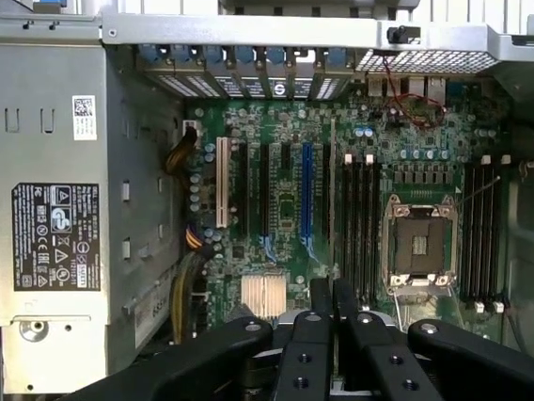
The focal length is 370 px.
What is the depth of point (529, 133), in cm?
34.2
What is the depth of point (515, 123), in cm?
36.1
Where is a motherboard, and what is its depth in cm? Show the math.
Pixel: (357, 209)
Opposite edges: (188, 196), (493, 210)
Span in the image = sqrt((493 - 188)^2 + (210 - 196)^2) = 305 px
True span ≈ 30.5 cm
Depth = focal length * true span / span in the image = 370 * 30.5 / 305 = 37.0 cm
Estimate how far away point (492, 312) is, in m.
0.38
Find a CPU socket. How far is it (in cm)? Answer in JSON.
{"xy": [417, 247], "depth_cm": 37.4}
